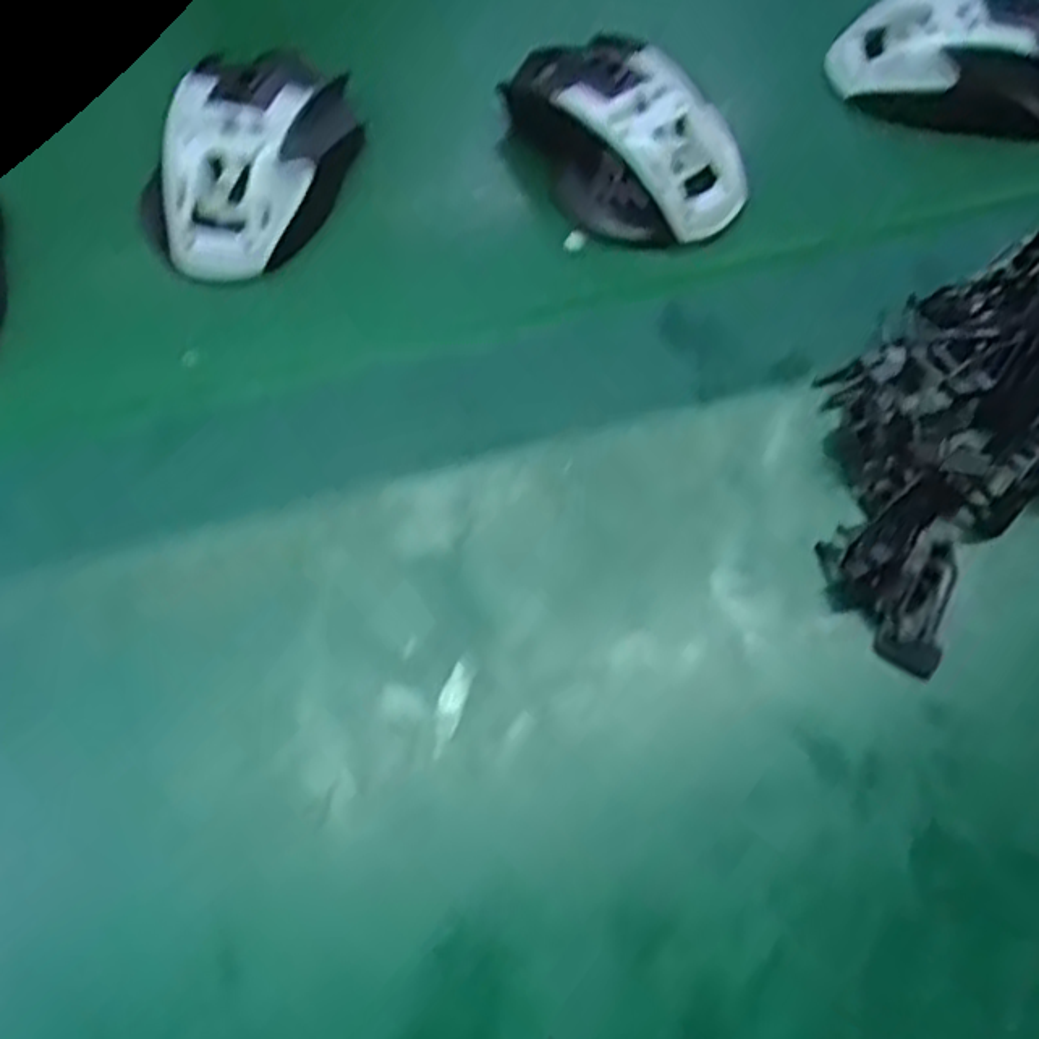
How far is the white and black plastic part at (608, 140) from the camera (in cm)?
45.2
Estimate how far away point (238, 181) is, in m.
0.421
